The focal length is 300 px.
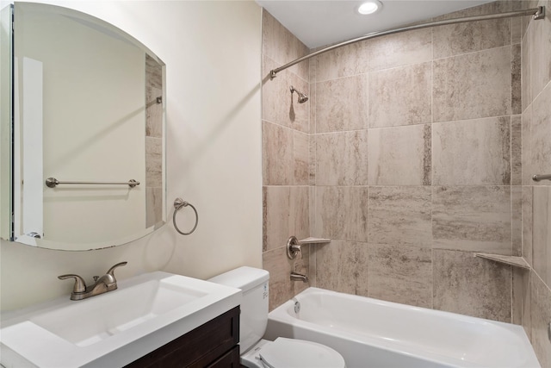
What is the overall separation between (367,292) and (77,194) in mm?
2195

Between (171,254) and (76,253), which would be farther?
(171,254)

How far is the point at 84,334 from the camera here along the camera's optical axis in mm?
1000

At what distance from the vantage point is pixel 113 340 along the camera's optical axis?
777 mm

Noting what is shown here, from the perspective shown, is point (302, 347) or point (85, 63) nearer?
point (85, 63)

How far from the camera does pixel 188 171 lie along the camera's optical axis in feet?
5.12

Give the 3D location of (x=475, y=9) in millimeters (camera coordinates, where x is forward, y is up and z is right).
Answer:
(2102, 1212, 1388)

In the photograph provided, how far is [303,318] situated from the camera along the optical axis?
7.93ft

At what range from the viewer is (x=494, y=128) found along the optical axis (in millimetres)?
2031

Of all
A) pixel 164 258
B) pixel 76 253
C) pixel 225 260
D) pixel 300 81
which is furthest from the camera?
pixel 300 81

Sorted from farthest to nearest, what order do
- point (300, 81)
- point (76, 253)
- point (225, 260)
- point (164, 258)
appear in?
point (300, 81)
point (225, 260)
point (164, 258)
point (76, 253)

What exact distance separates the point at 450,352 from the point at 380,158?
4.71 ft

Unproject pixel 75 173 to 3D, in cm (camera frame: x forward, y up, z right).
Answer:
(108, 4, -71)

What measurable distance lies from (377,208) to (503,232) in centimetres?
82

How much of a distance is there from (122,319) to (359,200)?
1.91 m

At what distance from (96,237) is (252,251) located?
3.51 feet

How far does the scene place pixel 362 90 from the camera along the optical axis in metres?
2.48

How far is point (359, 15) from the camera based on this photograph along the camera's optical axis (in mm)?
2205

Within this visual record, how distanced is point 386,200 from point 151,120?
182 centimetres

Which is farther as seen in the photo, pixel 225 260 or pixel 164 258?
pixel 225 260

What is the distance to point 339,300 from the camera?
98.5 inches

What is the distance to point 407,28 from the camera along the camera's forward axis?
5.78ft

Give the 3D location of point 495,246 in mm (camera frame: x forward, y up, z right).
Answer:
(2043, -424, 1482)
